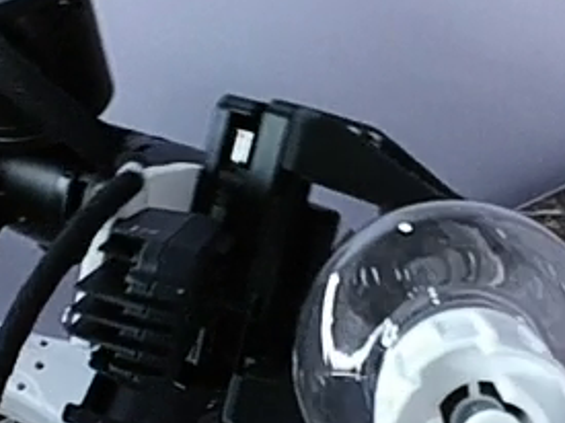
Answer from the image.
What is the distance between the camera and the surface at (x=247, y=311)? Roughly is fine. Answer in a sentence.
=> From the viewpoint of this photo, the surface at (x=247, y=311) is 218 mm away.
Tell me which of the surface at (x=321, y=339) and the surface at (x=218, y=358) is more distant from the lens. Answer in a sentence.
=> When the surface at (x=321, y=339) and the surface at (x=218, y=358) are compared by camera distance, the farther is the surface at (x=218, y=358).
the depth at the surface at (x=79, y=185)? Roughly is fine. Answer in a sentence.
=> The surface at (x=79, y=185) sits 257 mm from the camera.
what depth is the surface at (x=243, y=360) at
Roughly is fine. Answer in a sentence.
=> Judging by eye, the surface at (x=243, y=360) is 221 mm from the camera.
